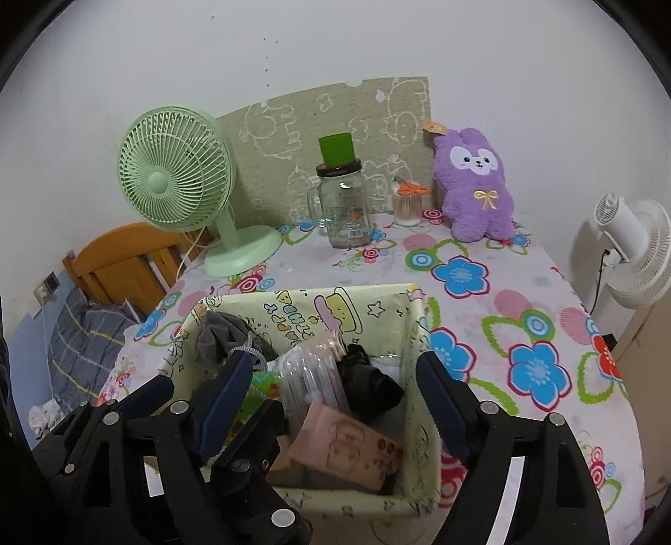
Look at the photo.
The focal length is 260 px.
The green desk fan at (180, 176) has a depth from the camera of 289 millimeters.
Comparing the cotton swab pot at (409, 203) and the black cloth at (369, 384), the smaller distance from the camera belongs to the black cloth.
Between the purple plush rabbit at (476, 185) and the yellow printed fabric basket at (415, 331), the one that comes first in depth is the yellow printed fabric basket.
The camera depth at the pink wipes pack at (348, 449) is 135 millimeters.
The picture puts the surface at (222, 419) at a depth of 76 millimeters.
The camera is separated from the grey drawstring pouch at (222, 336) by 184 millimeters.
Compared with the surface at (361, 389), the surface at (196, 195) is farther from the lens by 151 millimeters.
